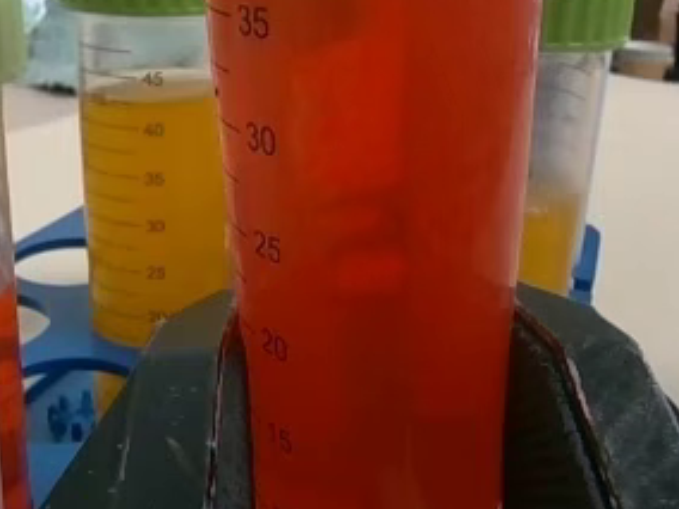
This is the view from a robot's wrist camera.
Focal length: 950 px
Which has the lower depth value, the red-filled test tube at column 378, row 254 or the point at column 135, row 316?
The red-filled test tube at column 378, row 254.
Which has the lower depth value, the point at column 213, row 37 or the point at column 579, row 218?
The point at column 213, row 37.
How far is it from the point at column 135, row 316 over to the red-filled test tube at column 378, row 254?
110 millimetres.
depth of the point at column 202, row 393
79 millimetres.
